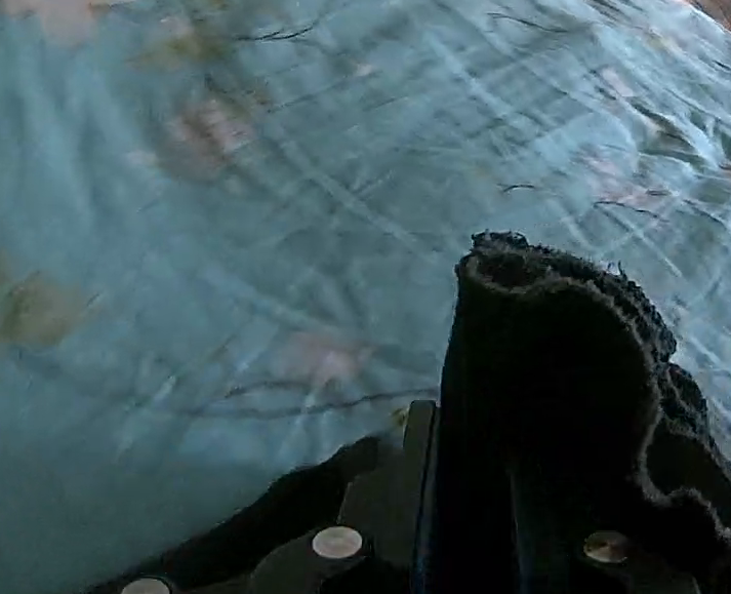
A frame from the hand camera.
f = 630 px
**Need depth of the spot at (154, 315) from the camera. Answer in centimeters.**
about 26.4 cm

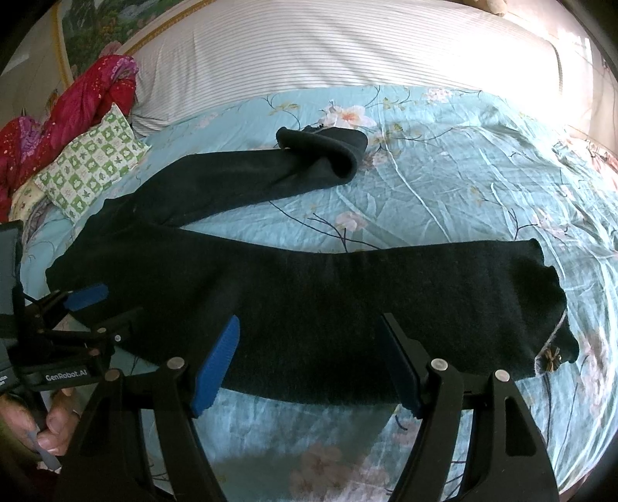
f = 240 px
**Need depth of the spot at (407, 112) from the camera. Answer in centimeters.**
about 35.9 cm

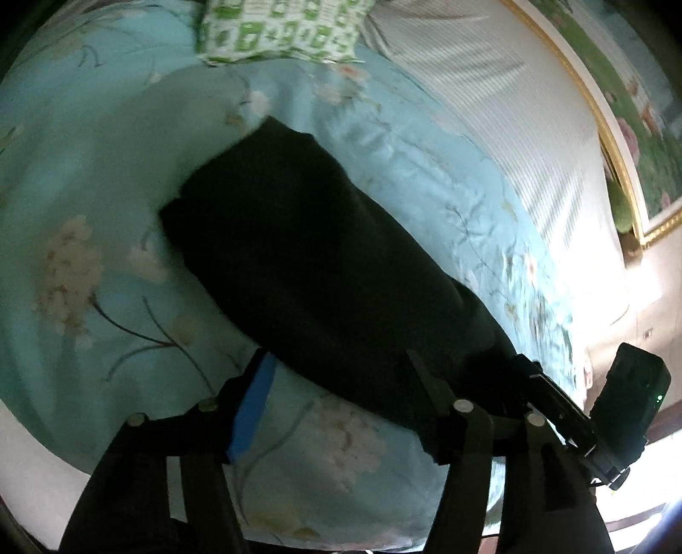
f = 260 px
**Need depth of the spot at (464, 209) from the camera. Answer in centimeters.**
about 39.1 cm

